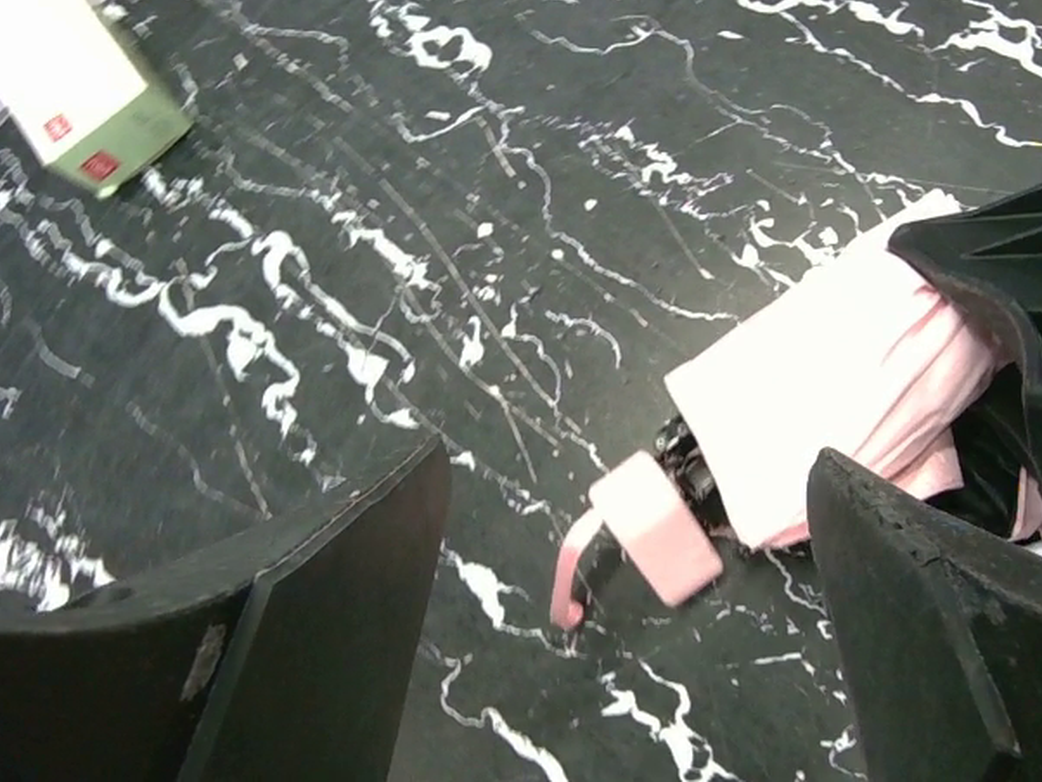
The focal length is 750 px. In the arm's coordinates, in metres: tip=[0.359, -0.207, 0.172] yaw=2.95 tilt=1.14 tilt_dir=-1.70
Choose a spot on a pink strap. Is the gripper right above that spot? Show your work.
Pink strap: at (568, 609)
Where the gripper would land: (658, 498)
Error right in the picture ≈ -0.041 m
Error up in the picture ≈ -0.035 m
Picture right, in the arm's axes = (cos(yaw), sin(yaw)) = (cos(2.95), sin(2.95)) = (-0.982, 0.190)
Picture up, in the arm's axes = (-sin(yaw), cos(yaw)) = (-0.190, -0.982)
Move = error right * picture right + error up * picture up = -0.041 * (-0.982, 0.190) + (-0.035) * (-0.190, -0.982) = (0.047, 0.027) m
Target = tip + move = (0.359, -0.207) + (0.047, 0.027) = (0.406, -0.180) m
Length of the move = sqrt(0.047^2 + 0.027^2) = 0.054 m
Lined up (within 0.02 m)? 0.054 >= 0.02, so no
